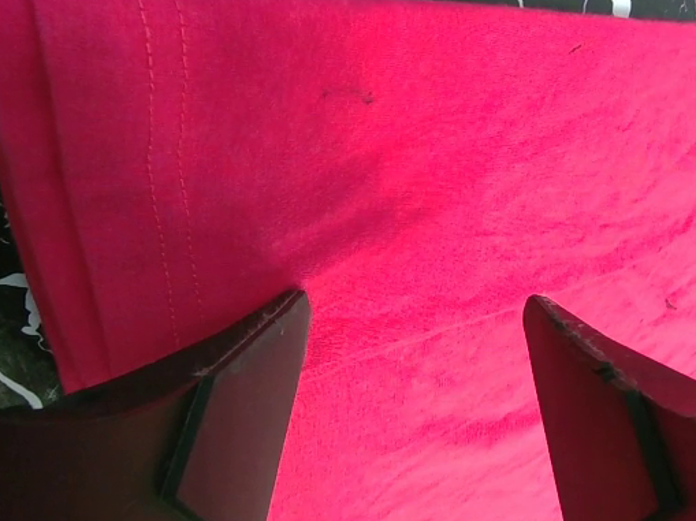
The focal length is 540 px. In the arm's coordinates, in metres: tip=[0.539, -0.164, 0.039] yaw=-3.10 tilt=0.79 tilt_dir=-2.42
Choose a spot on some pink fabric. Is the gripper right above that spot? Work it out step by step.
Pink fabric: pixel (212, 149)
Where the gripper would land: (374, 279)
Gap right in the picture ≈ -0.044 m
Gap up in the picture ≈ 0.047 m
Picture right, in the arm's axes = (cos(yaw), sin(yaw)) = (cos(-3.10), sin(-3.10)) = (-0.999, -0.042)
Picture up, in the arm's axes = (-sin(yaw), cos(yaw)) = (0.042, -0.999)
Move = gap right × picture right + gap up × picture up = -0.044 × (-0.999, -0.042) + 0.047 × (0.042, -0.999) = (0.046, -0.045) m
Target = tip + move = (0.539, -0.164) + (0.046, -0.045) = (0.585, -0.209) m
Distance to move = √(0.046² + (-0.045)²) = 0.064 m
Lined up (within 0.02 m)? 0.064 ≥ 0.02, so no
